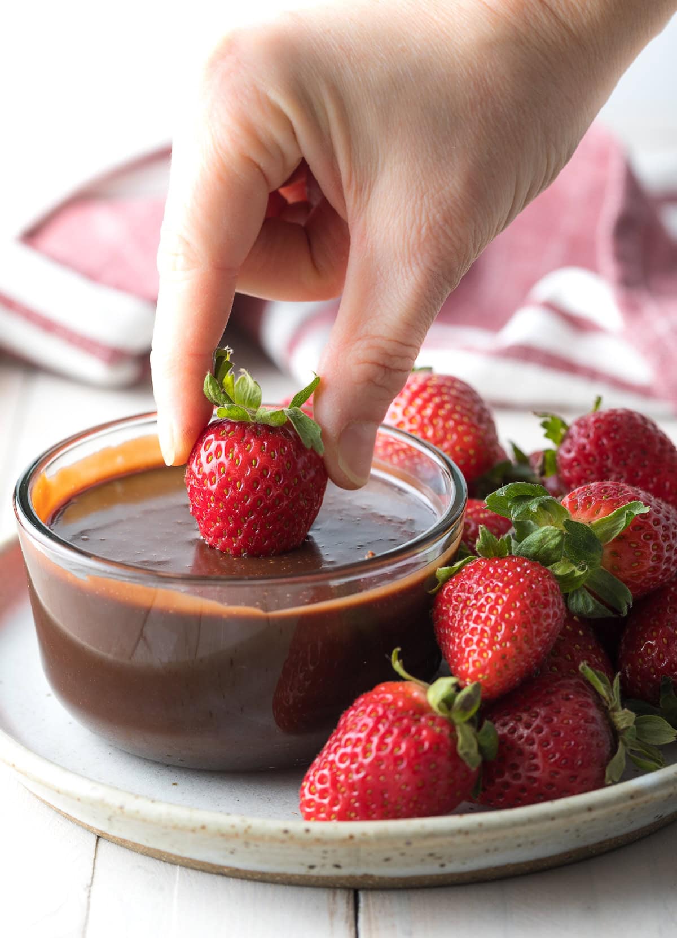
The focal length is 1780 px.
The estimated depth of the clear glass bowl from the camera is 0.444 metres.
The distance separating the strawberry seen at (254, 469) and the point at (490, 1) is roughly 0.149 metres.
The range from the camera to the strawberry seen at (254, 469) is 0.464 metres.
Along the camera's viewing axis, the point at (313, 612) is 0.446 metres out.
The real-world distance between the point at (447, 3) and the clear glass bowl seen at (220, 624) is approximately 0.186 metres.
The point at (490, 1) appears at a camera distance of 0.496 metres.
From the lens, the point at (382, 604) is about 0.455 metres away.
